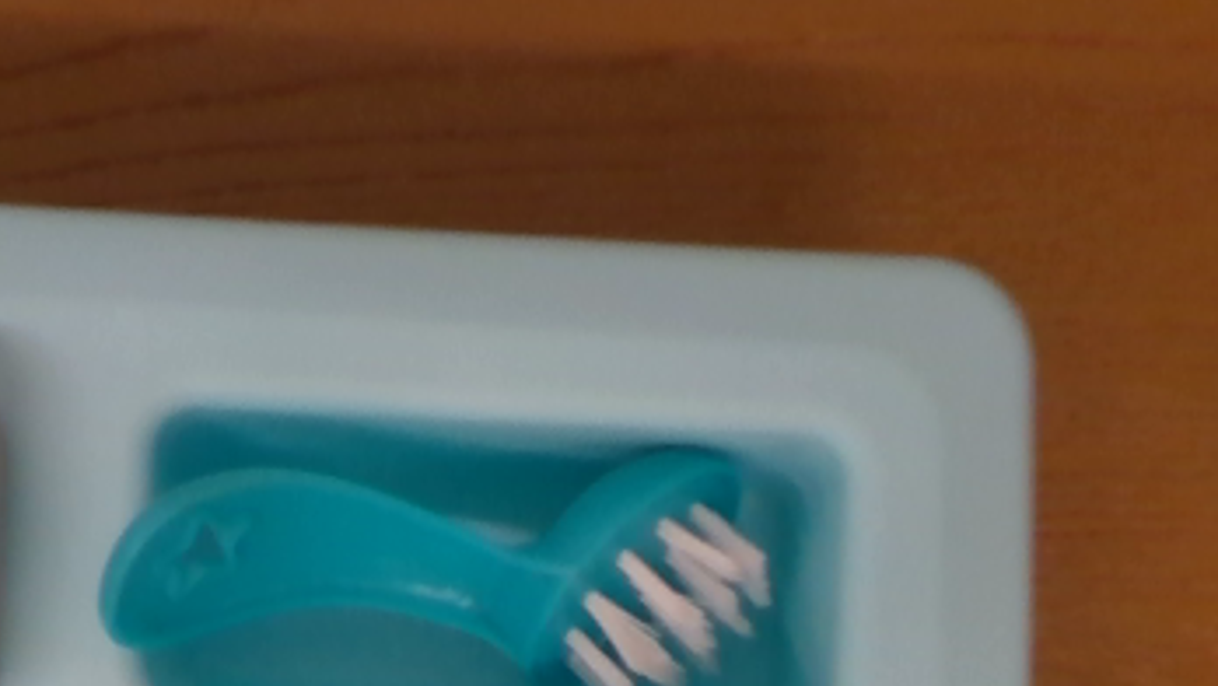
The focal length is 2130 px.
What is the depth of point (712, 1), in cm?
38.2
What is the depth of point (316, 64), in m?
0.383
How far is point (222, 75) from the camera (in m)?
0.383
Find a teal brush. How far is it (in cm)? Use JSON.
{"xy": [628, 593], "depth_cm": 29.3}
